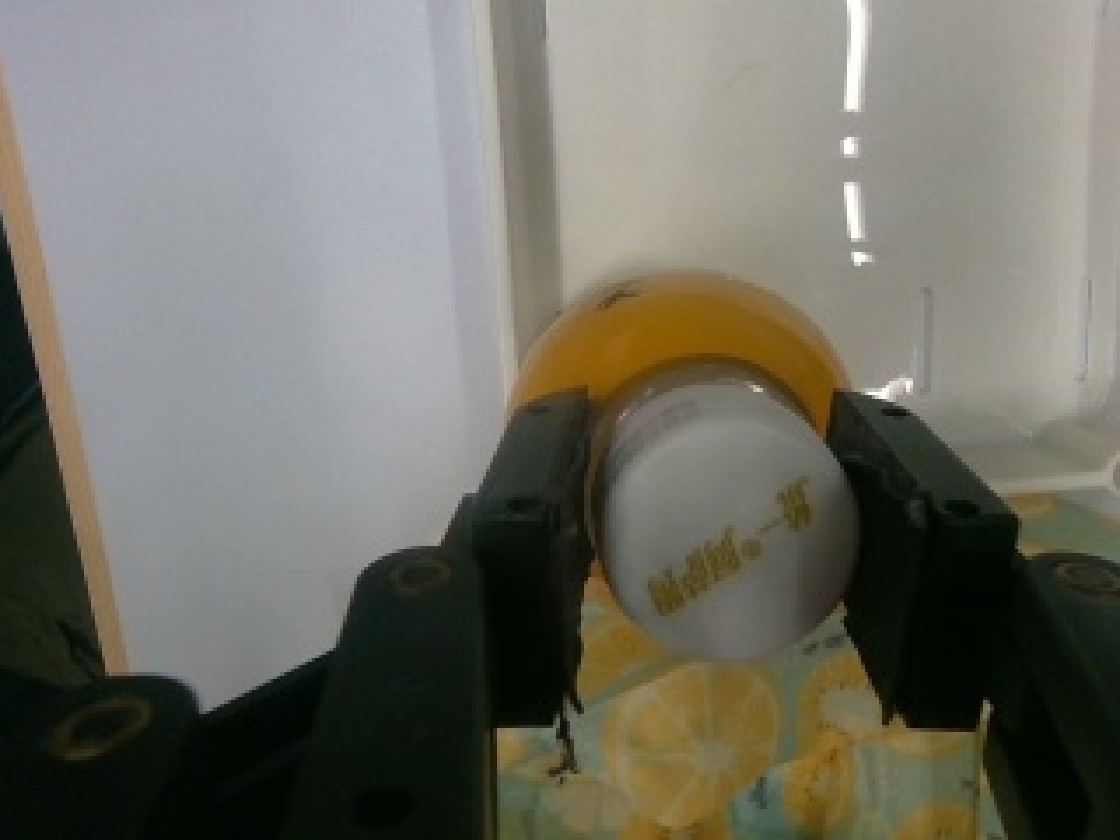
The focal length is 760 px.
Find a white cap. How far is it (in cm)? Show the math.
Position in the image: (729, 540)
Edge pixels: (728, 383), (728, 656)
Apparent size = 656 − 383 = 273 px
Actual size ≈ 3.3 cm
Depth = focal length × actual size / apparent size = 760 × 3.3 / 273 = 9.2 cm
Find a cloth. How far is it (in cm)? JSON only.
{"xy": [729, 750], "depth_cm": 18.6}
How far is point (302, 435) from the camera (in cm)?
24.6
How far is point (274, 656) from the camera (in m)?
0.26
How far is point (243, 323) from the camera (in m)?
0.24
